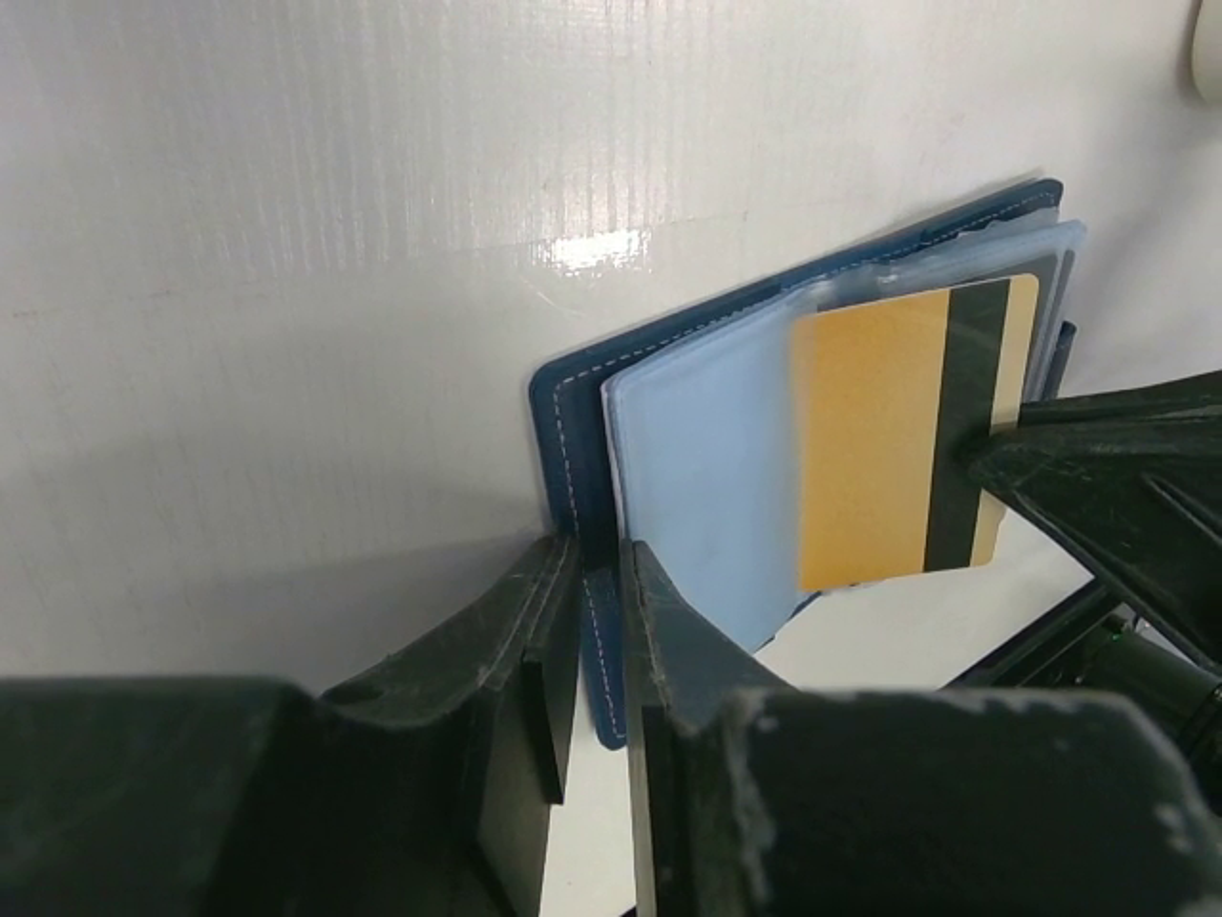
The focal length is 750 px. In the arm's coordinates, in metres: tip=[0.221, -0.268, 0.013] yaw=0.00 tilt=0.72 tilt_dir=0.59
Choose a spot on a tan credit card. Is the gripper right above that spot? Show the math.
Tan credit card: pixel (905, 377)
Going straight down, the gripper lands at: (588, 540)
Gap right in the image ≈ 0.081 m
Gap up in the image ≈ 0.020 m
Image right, in the arm's axes = (cos(yaw), sin(yaw)) = (cos(0.00), sin(0.00)) = (1.000, 0.000)
Image up, in the arm's axes = (-sin(yaw), cos(yaw)) = (0.000, 1.000)
Move = gap right × image right + gap up × image up = 0.081 × (1.000, 0.000) + 0.020 × (0.000, 1.000) = (0.081, 0.020) m
Goal = tip + move = (0.221, -0.268) + (0.081, 0.020) = (0.302, -0.248) m
Length of the move = √(0.081² + 0.020²) = 0.083 m
Lined up (within 0.02 m)? 0.083 ≥ 0.02, so no
